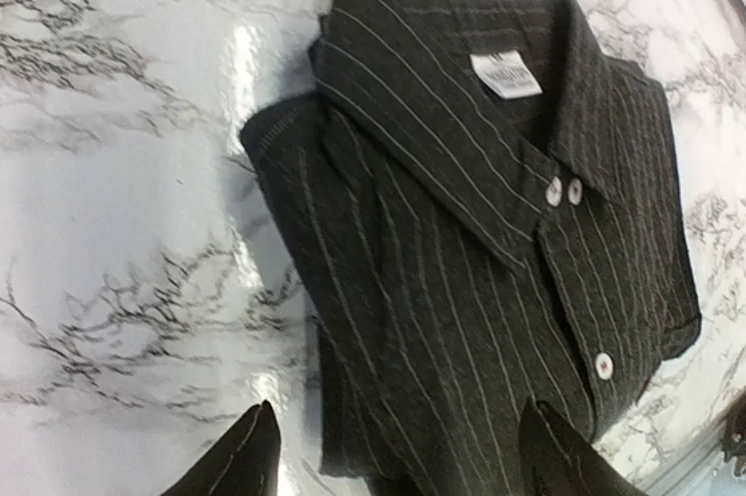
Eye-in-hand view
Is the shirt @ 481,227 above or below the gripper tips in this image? Above
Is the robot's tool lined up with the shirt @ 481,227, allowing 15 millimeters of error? No
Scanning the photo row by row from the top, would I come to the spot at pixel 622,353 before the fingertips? Yes
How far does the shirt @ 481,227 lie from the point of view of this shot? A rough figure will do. Approx. 150 millimeters
